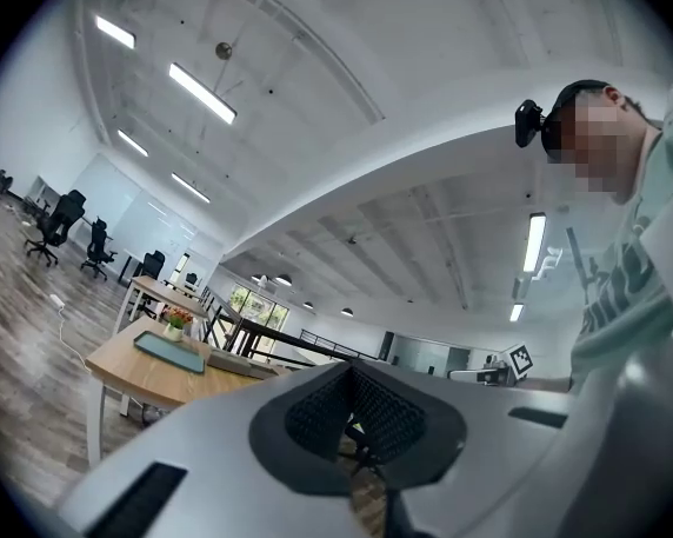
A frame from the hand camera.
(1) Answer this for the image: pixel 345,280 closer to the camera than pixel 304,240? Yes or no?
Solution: no
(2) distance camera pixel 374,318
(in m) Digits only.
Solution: 7.31
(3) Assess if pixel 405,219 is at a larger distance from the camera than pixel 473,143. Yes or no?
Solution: yes
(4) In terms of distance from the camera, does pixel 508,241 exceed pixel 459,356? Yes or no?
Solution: no
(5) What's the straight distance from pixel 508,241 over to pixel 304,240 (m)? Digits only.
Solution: 5.27
